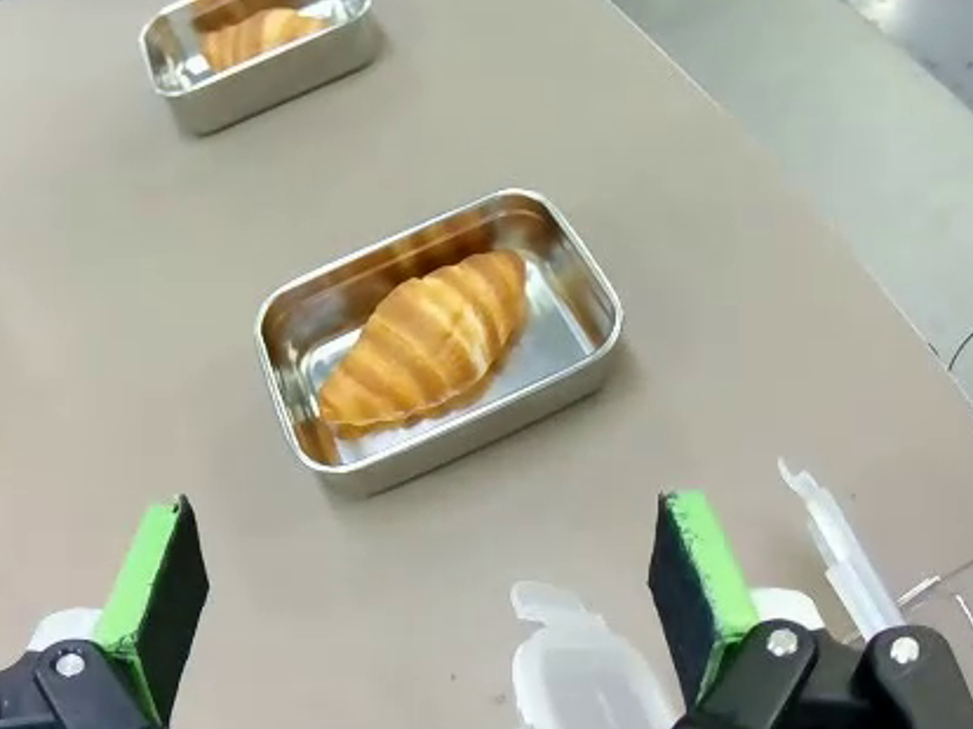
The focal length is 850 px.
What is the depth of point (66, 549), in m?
0.475
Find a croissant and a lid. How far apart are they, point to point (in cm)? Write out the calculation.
Croissant: pixel (443, 330), depth ≈ 45.9 cm
Lid: pixel (584, 666), depth ≈ 28.2 cm
Gap in the image plane ≈ 11.7 cm
Depth gap = 45.9 − 28.2 = 17.7 cm
Straight-line distance = √(gap in the image plane² + depth gap²) = √(11.7² + 17.7²) = 21.2 cm
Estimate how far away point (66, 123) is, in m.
0.734
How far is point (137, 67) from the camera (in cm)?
75.8
